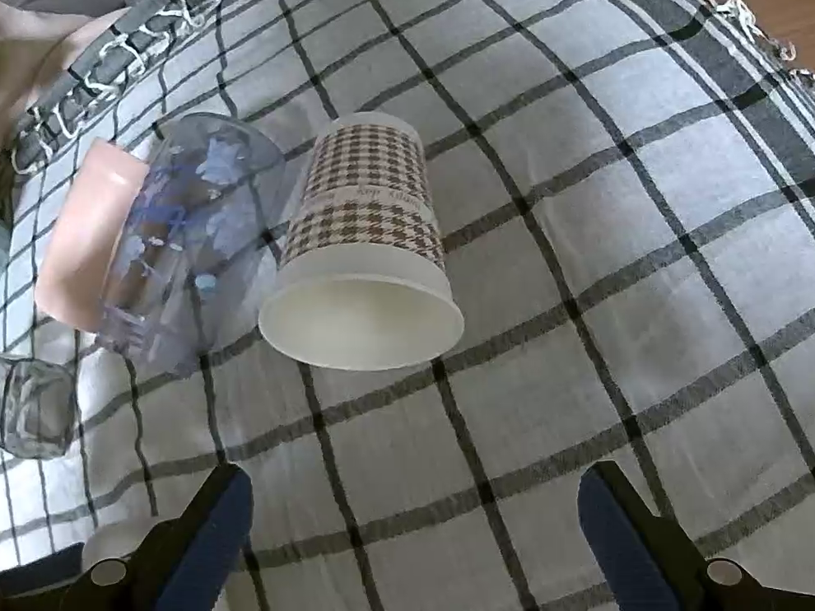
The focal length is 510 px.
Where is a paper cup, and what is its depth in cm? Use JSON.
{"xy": [359, 297], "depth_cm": 18.5}
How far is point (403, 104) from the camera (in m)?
0.258
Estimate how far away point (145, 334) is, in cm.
20.3
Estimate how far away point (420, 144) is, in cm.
21.4
